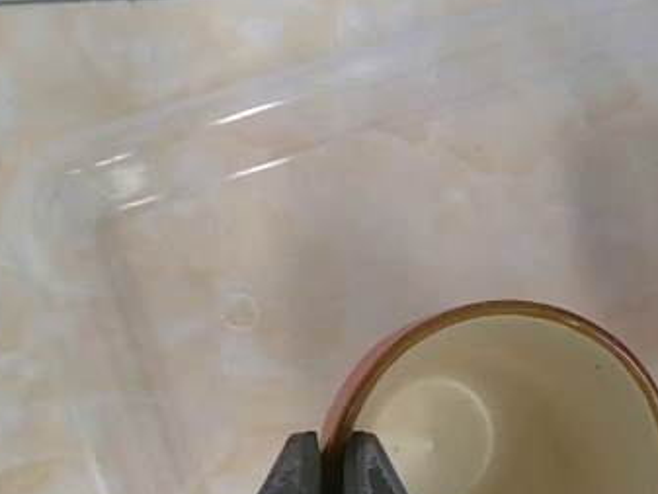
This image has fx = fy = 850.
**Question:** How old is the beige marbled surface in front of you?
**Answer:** I can't tell the age of the surface from a photo.

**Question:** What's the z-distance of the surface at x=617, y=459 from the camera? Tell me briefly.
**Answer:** About 15.4 cm from the camera.

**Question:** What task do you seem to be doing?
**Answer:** You seem to be gripping a cup by its rim to pick it up from or place it in a clear plastic tray.

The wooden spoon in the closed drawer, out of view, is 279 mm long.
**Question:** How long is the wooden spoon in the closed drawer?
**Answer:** 279 mm

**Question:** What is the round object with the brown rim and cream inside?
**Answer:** A cup or mug

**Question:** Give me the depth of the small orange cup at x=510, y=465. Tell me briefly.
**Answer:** Maybe 17.2 cm.

